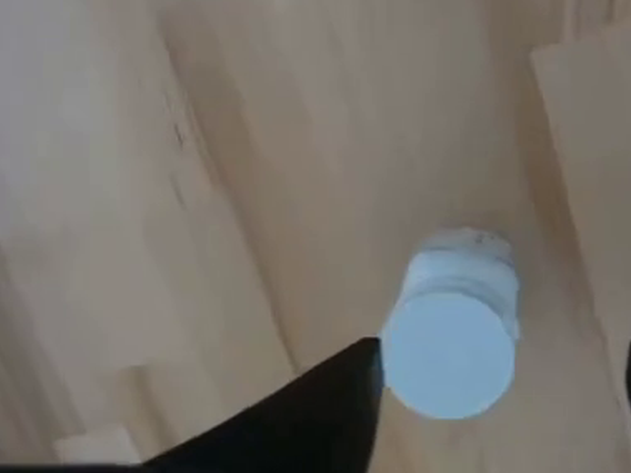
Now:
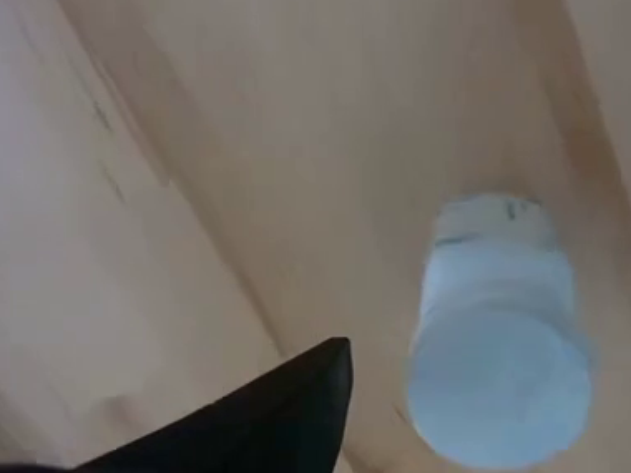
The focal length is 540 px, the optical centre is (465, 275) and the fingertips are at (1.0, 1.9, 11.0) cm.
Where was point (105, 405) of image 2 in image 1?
[129, 373]
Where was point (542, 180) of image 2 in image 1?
[512, 224]
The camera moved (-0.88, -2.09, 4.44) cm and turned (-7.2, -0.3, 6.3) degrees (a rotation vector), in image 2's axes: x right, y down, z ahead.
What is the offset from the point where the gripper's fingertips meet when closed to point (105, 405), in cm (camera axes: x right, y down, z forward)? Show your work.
Match in image 1: (129, 373)
Lens distortion: small
Corrected for the turn = (129, 373) rotated by (7.2, 0.3, -6.3) degrees = (148, 339)
Parallax in y = 339 − 405 = -66 px
Pixels from centre = 339 − 275 = 64 px
Depth = (focal length × move down − pixels from centre × move ahead) ÷ parallax = (540 × (-2.09) − 64 × 4.44) ÷ (-66) = (-1128.6 − 284.16) ÷ (-66) = -1412.76 ÷ (-66) = 21.4 cm
Right of the camera ≈ -14.5 cm
Down from the camera ≈ 5.2 cm
Offset = (right, down, depth) − fingertips = (-14.5, 5.2, 21.4) − (1.0, 1.9, 11.0) = (-15.5, 3.3, 10.4) cm
Between the fingers? no
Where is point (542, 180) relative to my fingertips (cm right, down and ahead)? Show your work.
Match in image 1: (512, 224)
Lens distortion: small
Corrected for the turn = (512, 224) rotated by (7.2, 0.3, -6.3) degrees = (506, 149)
Parallax in x = 506 − 542 = -36 px
Pixels from centre = 506 − 465 = 41 px
Depth = (focal length × move right − pixels from centre × move ahead) ÷ parallax = (540 × (-0.88) − 41 × 4.44) ÷ (-36) = (-475.2 − 182.04) ÷ (-36) = -657.24 ÷ (-36) = 18.3 cm
Right of the camera = (x − centre x) × depth ÷ focal length = (542 − 465) × 18.3 ÷ 540 = 2.6 cm
Down from the camera = (y − centre y) × depth ÷ focal length = (180 − 275) × 18.3 ÷ 540 = -3.2 cm
Offset = (right, down, depth) − fingertips = (2.6, -3.2, 18.3) − (1.0, 1.9, 11.0) = (1.6, -5.1, 7.3) cm
Between the fingers? no
